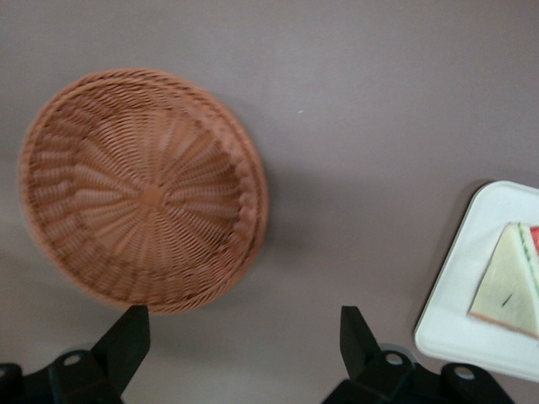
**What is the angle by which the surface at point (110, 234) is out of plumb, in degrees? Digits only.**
87

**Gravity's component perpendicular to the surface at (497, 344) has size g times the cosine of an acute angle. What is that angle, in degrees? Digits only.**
1

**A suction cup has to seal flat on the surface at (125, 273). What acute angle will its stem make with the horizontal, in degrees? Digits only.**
34

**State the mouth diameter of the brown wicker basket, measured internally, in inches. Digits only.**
10.8

